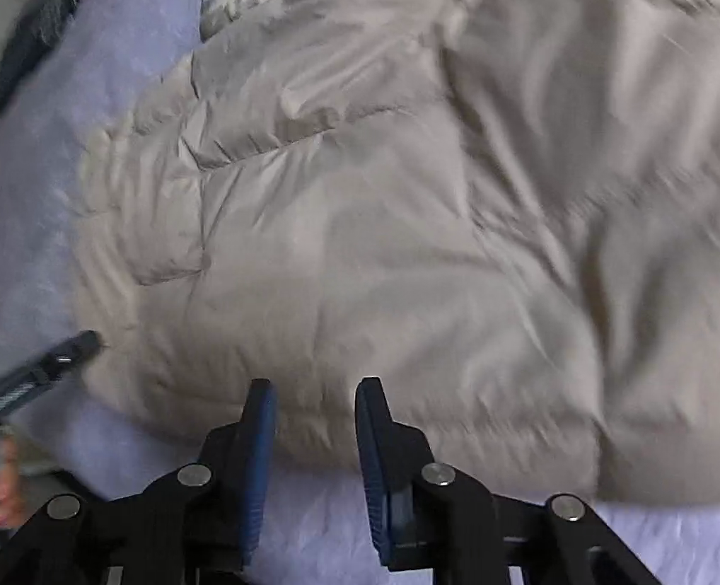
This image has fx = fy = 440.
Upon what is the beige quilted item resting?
It is resting on a soft, lavender-coloured fabric surface.
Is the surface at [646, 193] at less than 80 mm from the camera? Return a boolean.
False
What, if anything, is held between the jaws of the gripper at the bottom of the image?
The gripper is open and is not holding anything between its jaws.
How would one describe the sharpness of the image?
Somewhat soft and slightly blurred.
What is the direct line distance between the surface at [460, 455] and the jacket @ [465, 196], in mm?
111
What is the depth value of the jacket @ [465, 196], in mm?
184
